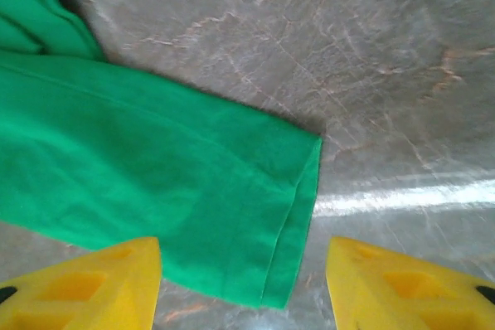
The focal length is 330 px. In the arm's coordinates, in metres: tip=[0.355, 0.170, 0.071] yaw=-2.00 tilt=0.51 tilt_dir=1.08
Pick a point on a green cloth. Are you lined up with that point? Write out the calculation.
Green cloth: pixel (98, 153)
Where the gripper would land: (298, 178)
Error right in the image ≈ -0.095 m
Error up in the image ≈ -0.005 m, ignoring height (the point only appears above the landing spot because of the viewpoint)
Image right, in the arm's axes = (cos(yaw), sin(yaw)) = (cos(-2.00), sin(-2.00)) = (-0.416, -0.909)
Image up, in the arm's axes = (-sin(yaw), cos(yaw)) = (0.909, -0.416)
Move = error right * image right + error up * image up = -0.095 * (-0.416, -0.909) + (-0.005) * (0.909, -0.416) = (0.035, 0.088) m
Target = tip + move = (0.355, 0.170) + (0.035, 0.088) = (0.390, 0.258) m
Distance to move = sqrt(0.035^2 + 0.088^2) = 0.095 m
Lined up (within 0.02 m)? 0.095 >= 0.02, so no
